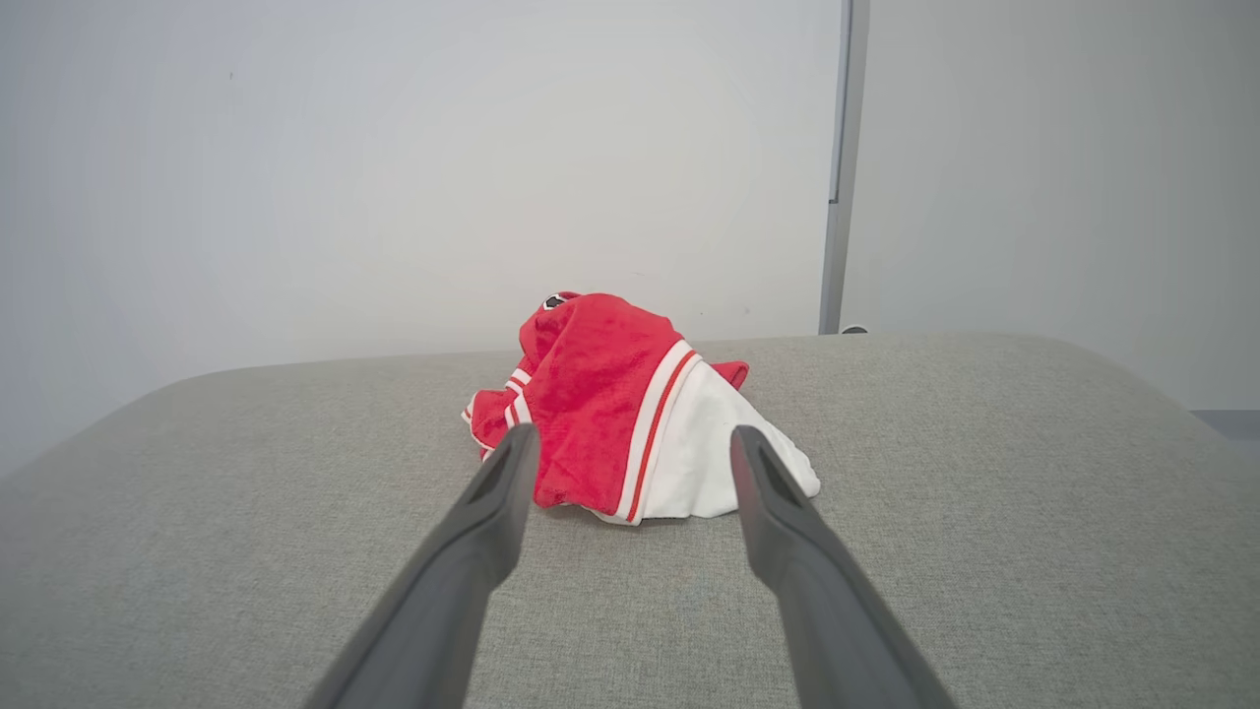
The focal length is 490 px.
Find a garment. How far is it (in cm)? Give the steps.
Location: (632, 407)
Opposite edges: (602, 518), (696, 353)
Size in pixels = sqrt((696 - 602)**2 + (518 - 353)**2) = 190 px
Real size ~ 10.8 cm
Distance = focal length * real size / size in pixels = 490 * 10.8 / 190 = 27.9 cm
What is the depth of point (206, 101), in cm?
62.2
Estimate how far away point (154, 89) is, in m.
0.619
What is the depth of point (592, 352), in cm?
29.7
